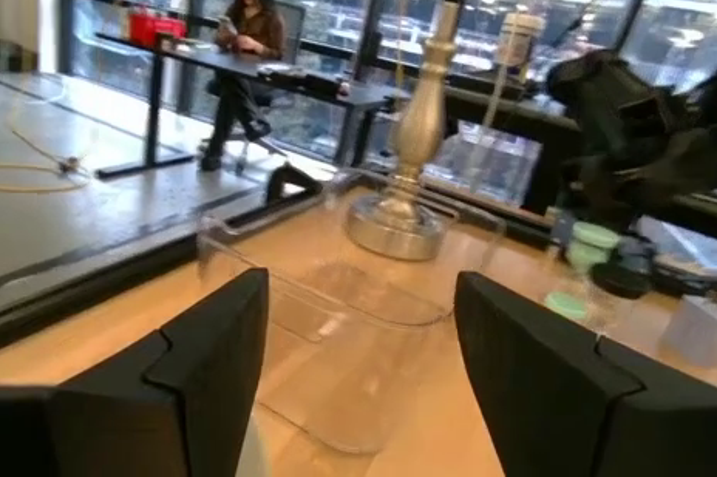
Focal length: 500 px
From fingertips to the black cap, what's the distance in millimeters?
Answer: roughly 375 millimetres
